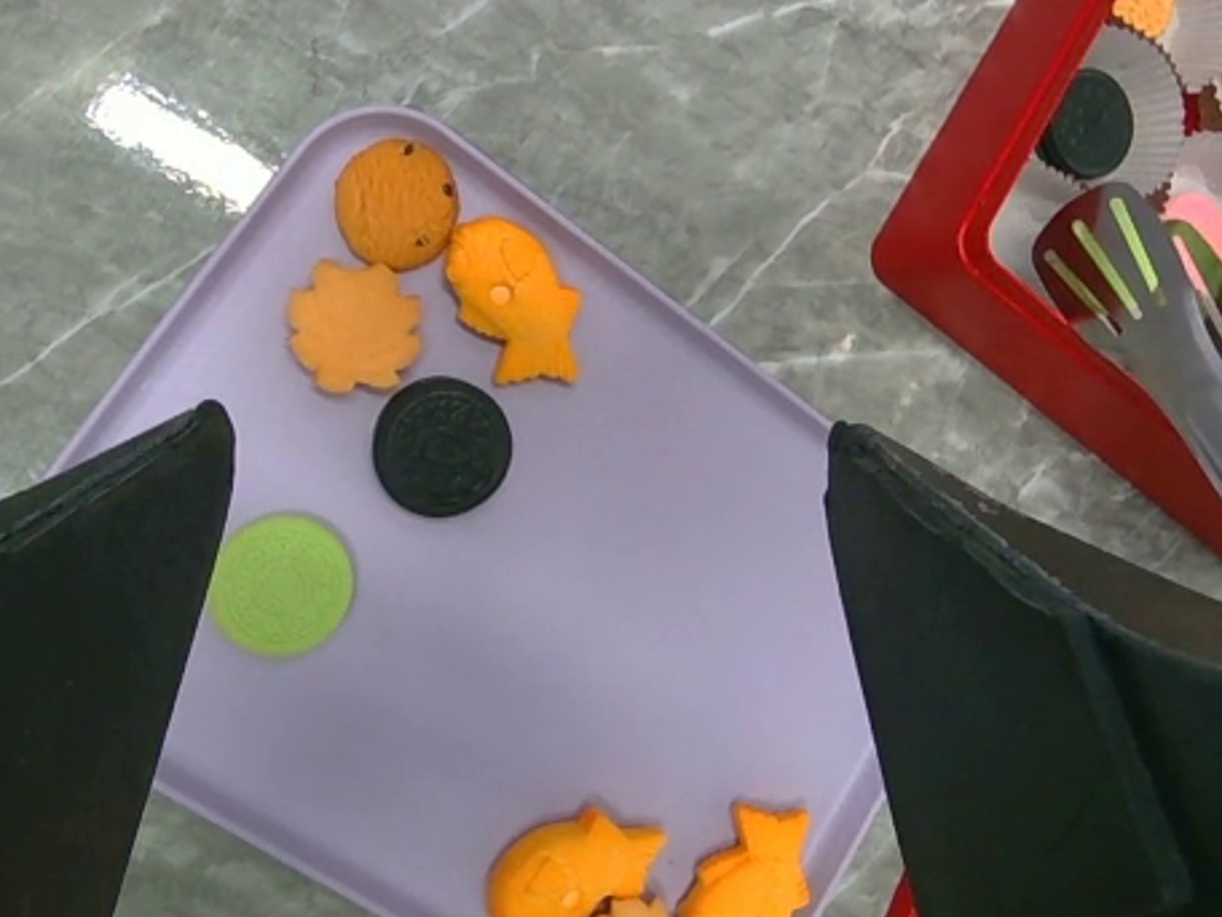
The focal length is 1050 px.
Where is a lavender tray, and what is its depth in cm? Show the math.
Position in the image: (615, 636)
Edge pixels: (150, 341), (840, 868)
Span in pixels = √((840 - 150)² + (868 - 341)²) = 868 px
Real span ≈ 30.6 cm
Depth = focal length × real span / span in pixels = 1050 × 30.6 / 868 = 37.0 cm
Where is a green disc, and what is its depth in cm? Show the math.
Position in the image: (282, 588)
Edge pixels: (281, 516), (281, 655)
Span in pixels = 655 - 516 = 139 px
Real span ≈ 4.4 cm
Depth = focal length × real span / span in pixels = 1050 × 4.4 / 139 = 33.2 cm
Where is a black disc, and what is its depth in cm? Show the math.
Position in the image: (443, 435)
Edge pixels: (373, 447), (510, 447)
Span in pixels = 510 - 373 = 137 px
Real span ≈ 4.5 cm
Depth = focal length × real span / span in pixels = 1050 × 4.5 / 137 = 34.5 cm
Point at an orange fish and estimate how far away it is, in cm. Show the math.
Position in the image: (513, 301)
Edge pixels: (514, 223), (514, 382)
Span in pixels = 382 - 223 = 159 px
Real span ≈ 5.3 cm
Depth = focal length × real span / span in pixels = 1050 × 5.3 / 159 = 35.0 cm
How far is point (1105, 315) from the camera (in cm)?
37.6
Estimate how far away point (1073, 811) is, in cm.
7.7
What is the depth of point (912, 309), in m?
0.414
